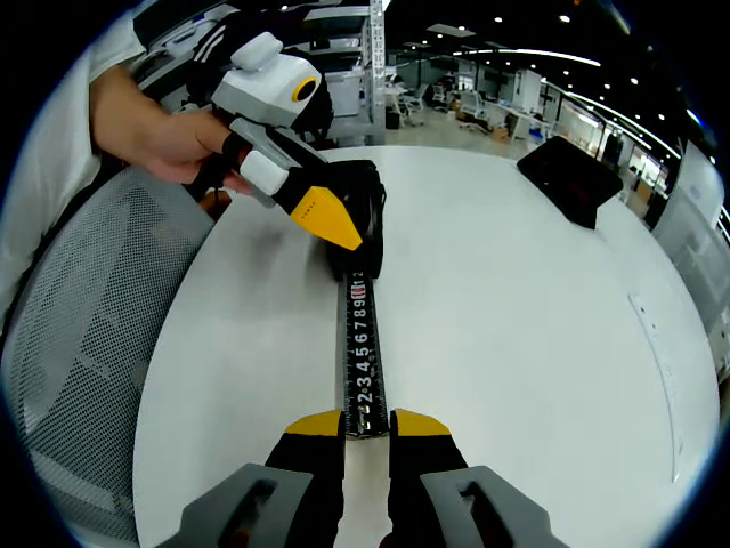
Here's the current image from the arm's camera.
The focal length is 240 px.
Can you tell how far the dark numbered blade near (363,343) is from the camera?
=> That's 13.8 centimetres.
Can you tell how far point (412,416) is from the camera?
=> That's 9.4 centimetres.
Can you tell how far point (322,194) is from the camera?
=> That's 14.1 centimetres.
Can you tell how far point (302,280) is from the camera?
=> That's 21.1 centimetres.
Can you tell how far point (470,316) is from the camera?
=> That's 18.2 centimetres.
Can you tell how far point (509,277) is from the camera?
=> That's 20.7 centimetres.
